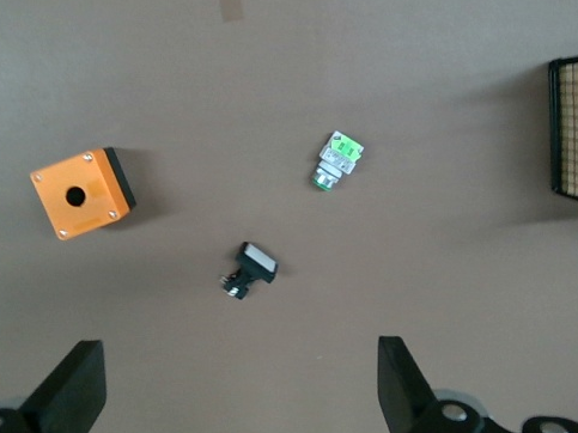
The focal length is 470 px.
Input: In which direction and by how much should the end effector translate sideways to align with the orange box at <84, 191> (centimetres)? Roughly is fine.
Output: Left: 19 centimetres.
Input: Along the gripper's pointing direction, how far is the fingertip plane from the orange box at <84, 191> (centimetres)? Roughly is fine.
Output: 32 centimetres.
